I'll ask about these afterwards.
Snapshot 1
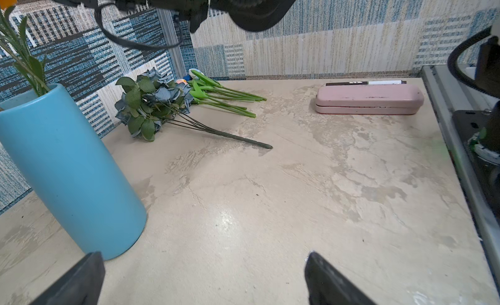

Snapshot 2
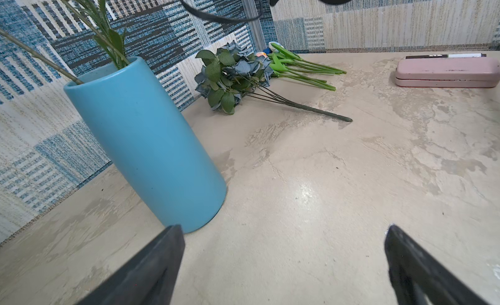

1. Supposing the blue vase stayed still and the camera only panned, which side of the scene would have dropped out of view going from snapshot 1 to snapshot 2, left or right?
right
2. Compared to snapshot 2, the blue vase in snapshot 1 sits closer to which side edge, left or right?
left
